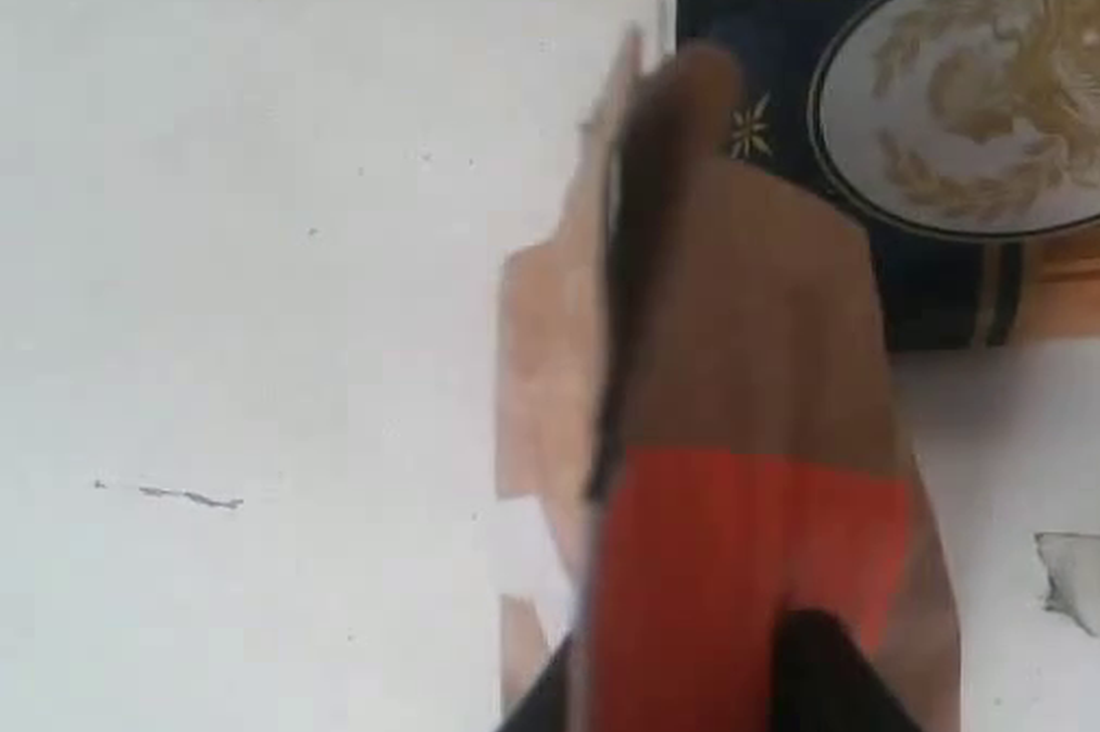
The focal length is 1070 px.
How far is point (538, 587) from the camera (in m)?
0.243
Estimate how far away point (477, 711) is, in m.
0.245
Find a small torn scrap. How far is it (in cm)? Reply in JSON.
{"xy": [1094, 568], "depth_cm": 21.5}
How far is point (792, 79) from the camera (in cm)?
20.7
